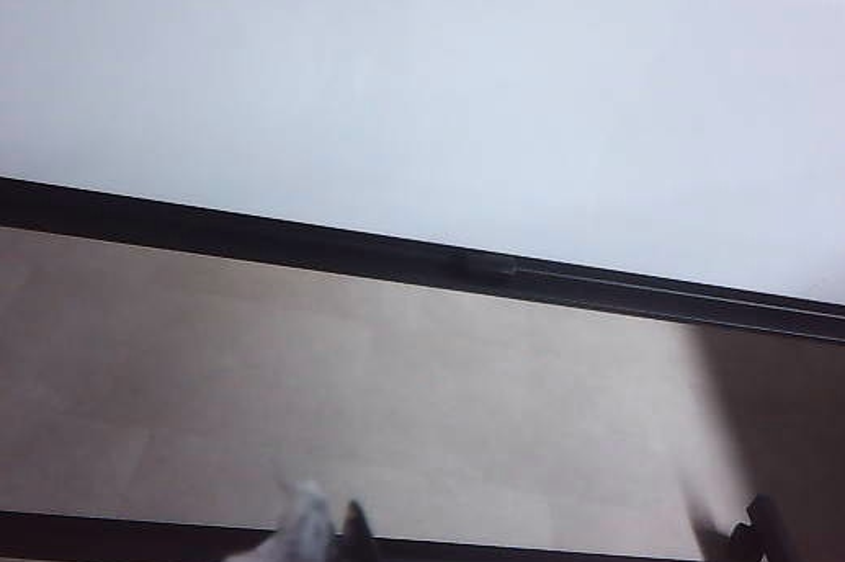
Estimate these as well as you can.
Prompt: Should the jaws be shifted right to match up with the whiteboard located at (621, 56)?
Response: yes

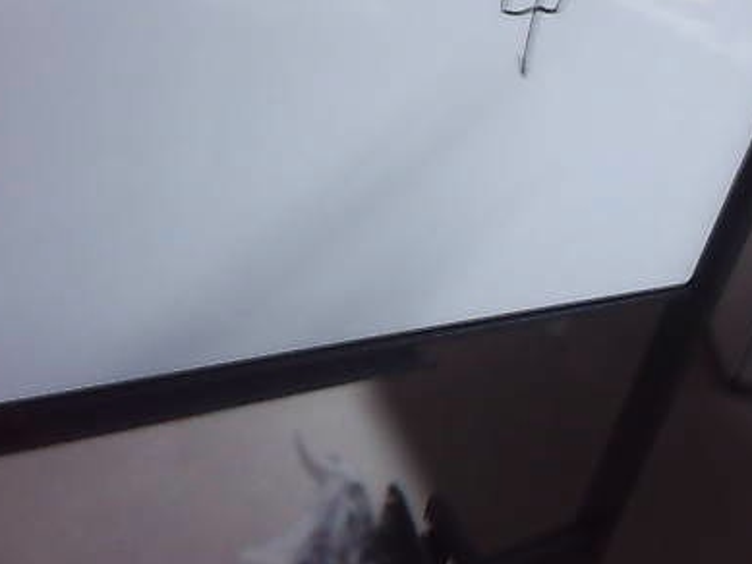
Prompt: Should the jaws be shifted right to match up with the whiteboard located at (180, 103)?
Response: no

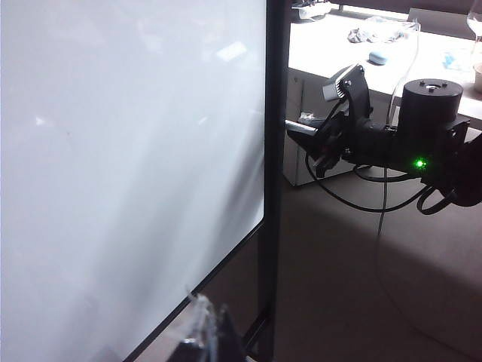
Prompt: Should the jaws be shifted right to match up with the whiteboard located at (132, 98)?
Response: no

